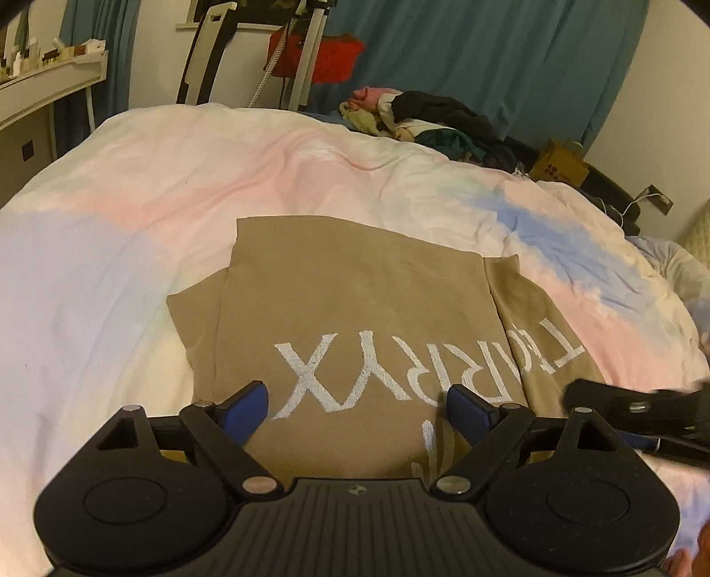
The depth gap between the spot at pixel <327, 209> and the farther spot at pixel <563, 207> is 0.390 m.
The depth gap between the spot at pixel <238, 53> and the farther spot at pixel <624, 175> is 0.266 m.
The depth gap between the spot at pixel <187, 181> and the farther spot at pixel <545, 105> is 1.127 m.
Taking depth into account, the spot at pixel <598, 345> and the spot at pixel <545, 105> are 1.835 m apart.
